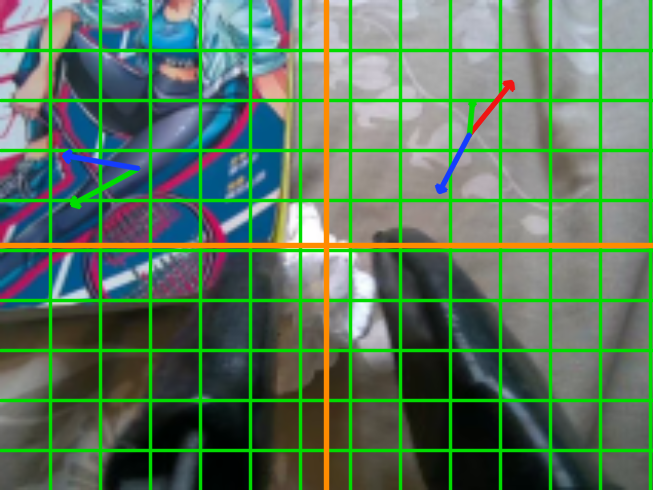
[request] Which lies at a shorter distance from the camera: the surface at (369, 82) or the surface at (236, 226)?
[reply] the surface at (236, 226)
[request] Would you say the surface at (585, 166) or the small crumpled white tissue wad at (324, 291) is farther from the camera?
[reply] the surface at (585, 166)
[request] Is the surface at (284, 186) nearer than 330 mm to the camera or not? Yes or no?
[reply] yes
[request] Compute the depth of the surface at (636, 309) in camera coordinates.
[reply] 131 mm
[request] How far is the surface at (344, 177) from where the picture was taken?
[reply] 156 mm
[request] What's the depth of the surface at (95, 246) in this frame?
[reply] 139 mm
